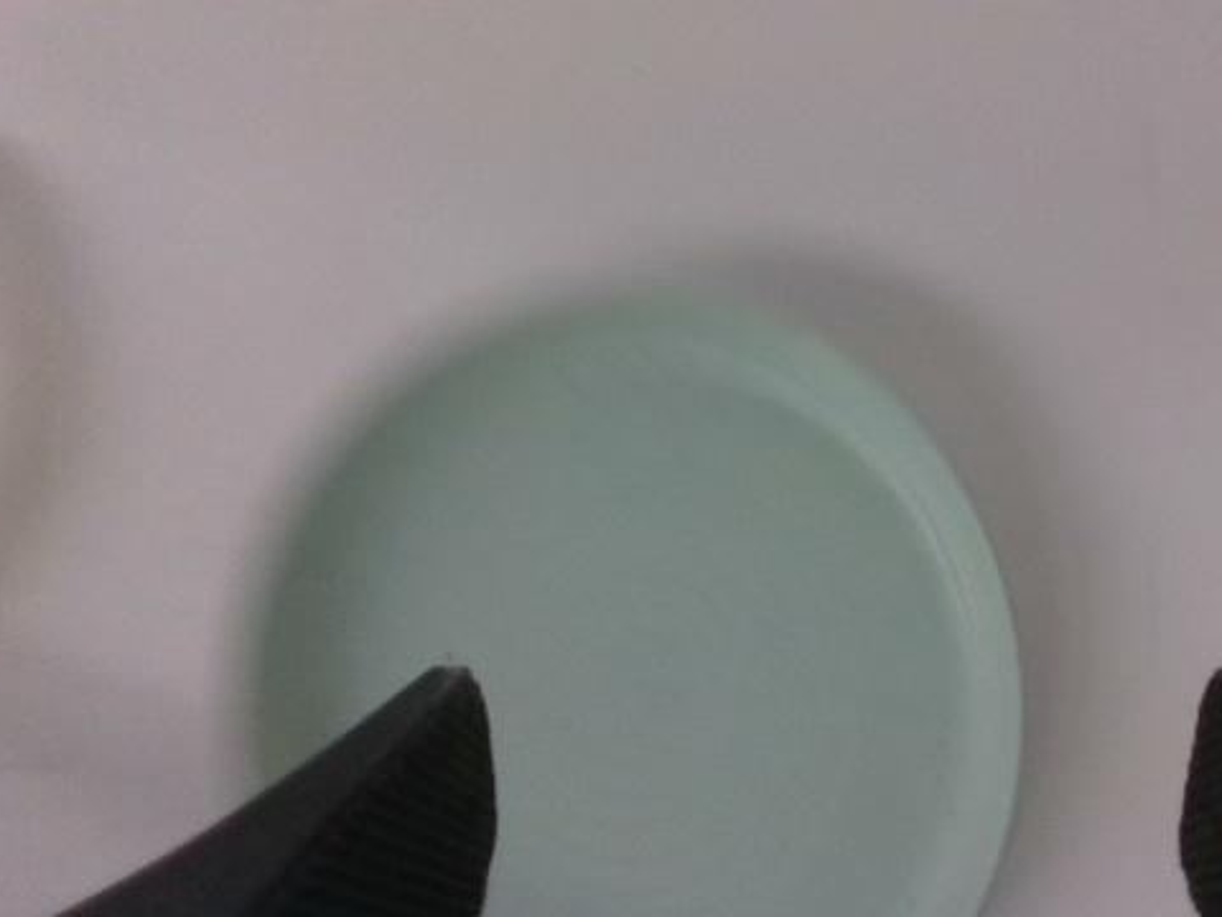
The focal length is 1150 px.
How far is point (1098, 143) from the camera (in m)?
0.275
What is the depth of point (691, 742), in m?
0.264
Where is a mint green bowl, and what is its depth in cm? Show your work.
Pixel: (647, 520)
Opposite edges: (271, 604), (1004, 604)
Apparent size = 1004 - 271 = 733 px
Physical size ≈ 18.0 cm
Distance = focal length * physical size / apparent size = 1150 * 18.0 / 733 = 28.2 cm
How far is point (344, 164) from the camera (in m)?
0.320
